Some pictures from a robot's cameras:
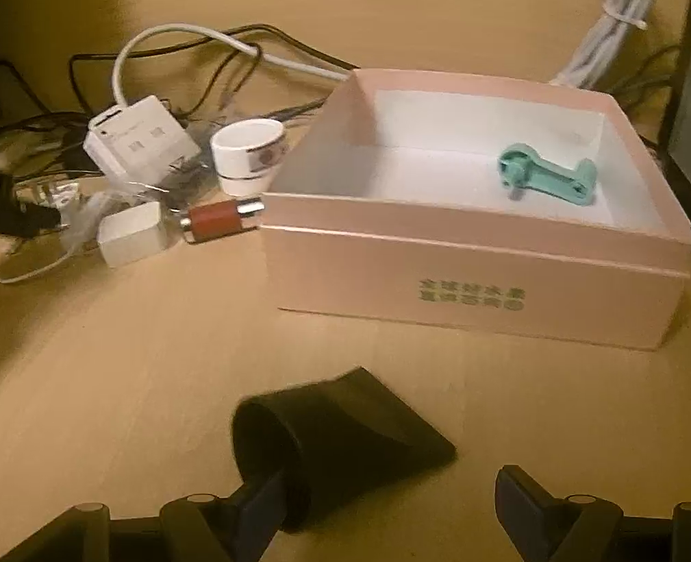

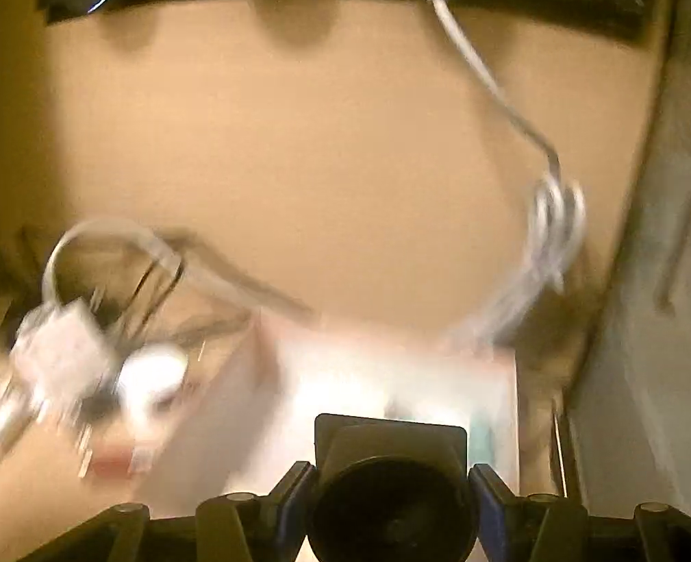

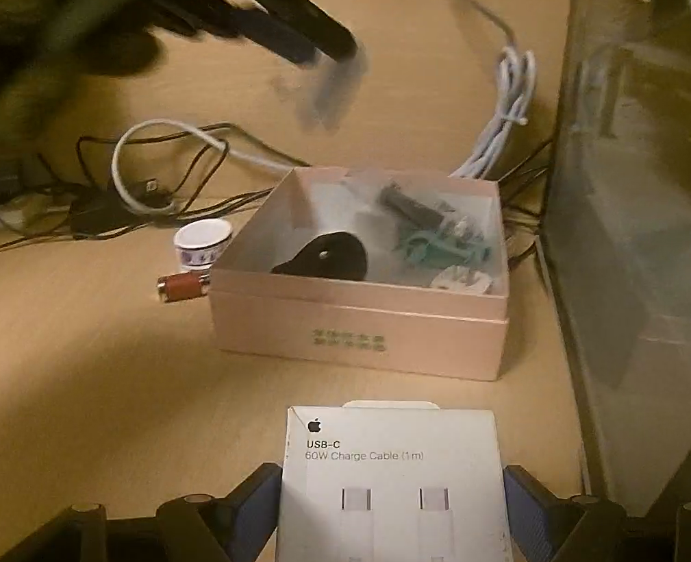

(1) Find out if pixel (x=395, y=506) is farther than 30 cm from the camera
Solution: no
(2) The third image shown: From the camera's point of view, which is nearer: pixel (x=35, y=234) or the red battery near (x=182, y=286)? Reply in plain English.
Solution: The nearer to the camera, of pixel (x=35, y=234) and the red battery near (x=182, y=286), is the red battery near (x=182, y=286).
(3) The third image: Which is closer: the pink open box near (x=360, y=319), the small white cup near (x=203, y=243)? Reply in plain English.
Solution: In the comparison between the pink open box near (x=360, y=319) and the small white cup near (x=203, y=243), the closer to the camera is the pink open box.
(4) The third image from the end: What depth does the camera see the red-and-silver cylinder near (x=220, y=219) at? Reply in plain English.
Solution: Relative to the camera, the red-and-silver cylinder near (x=220, y=219) sits at a depth of 31 cm.
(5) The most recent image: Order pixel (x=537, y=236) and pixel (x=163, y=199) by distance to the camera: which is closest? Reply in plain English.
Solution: In the comparison between pixel (x=537, y=236) and pixel (x=163, y=199), the closer to the camera is pixel (x=537, y=236).
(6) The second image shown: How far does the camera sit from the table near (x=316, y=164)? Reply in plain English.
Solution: Along the camera's viewing axis, the table near (x=316, y=164) is 39 cm out.
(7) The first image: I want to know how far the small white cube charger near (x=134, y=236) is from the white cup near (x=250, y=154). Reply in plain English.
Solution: The distance of the small white cube charger near (x=134, y=236) from the white cup near (x=250, y=154) is about 10 cm.
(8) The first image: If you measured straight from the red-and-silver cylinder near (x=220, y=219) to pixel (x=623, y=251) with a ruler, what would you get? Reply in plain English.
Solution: Measured point to point, the red-and-silver cylinder near (x=220, y=219) and pixel (x=623, y=251) are 23 cm apart.
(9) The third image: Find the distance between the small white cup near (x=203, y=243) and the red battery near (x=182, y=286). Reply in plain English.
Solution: In the real scene, the small white cup near (x=203, y=243) and the red battery near (x=182, y=286) are separated by 4 cm, point to point.
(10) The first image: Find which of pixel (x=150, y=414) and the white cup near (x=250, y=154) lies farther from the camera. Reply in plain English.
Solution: Comparing the white cup near (x=250, y=154) and pixel (x=150, y=414), the more distant object is the white cup near (x=250, y=154).
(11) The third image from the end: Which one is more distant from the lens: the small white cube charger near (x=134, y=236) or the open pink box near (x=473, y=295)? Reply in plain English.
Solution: For the small white cube charger near (x=134, y=236) versus the open pink box near (x=473, y=295), the deeper object is the small white cube charger.
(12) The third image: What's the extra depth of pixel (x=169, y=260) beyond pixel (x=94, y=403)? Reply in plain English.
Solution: Compared with pixel (x=94, y=403), pixel (x=169, y=260) is farther from the lens by 16 cm.
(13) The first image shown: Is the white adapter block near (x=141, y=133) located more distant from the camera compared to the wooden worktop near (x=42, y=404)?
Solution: yes
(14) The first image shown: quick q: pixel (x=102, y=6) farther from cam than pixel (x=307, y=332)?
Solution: yes
